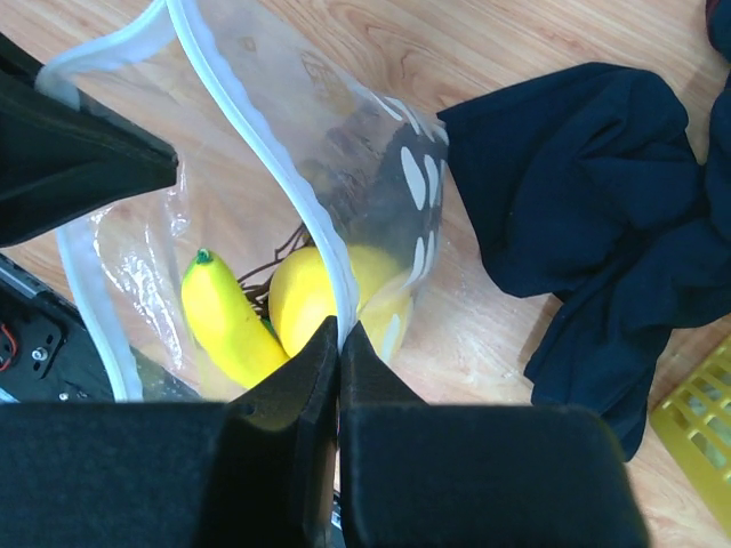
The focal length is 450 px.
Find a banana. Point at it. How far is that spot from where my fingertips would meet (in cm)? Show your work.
Where the fingertips would meet: at (342, 329), depth ~ 14.9 cm
Banana: at (224, 322), depth ~ 20.1 cm
Forward = object depth - fingertip depth = 20.1 - 14.9 = 5.2 cm
Right of the fingertips ~ -5.6 cm
Down from the fingertips ~ 0.4 cm
Distance = sqrt(forward**2 + right**2 + down**2) = sqrt(5.2**2 + (-5.6)**2 + 0.4**2) = 7.7 cm
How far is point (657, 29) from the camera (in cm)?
33.8
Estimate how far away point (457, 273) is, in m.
0.385
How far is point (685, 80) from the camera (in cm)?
33.9
